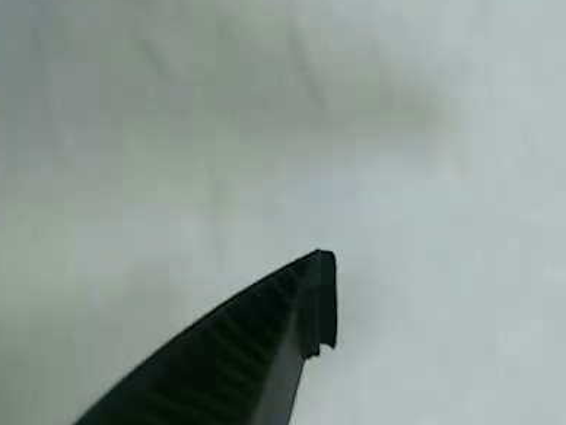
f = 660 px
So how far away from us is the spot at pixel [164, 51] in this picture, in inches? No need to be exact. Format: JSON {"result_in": 7}
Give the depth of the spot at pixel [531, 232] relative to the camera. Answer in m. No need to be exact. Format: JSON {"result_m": 0.17}
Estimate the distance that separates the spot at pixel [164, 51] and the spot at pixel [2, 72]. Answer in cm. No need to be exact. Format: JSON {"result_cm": 4}
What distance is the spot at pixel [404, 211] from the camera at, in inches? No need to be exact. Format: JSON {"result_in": 7}
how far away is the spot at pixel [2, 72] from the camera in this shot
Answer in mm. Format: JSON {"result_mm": 170}
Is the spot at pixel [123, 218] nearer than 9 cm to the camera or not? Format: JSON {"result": false}
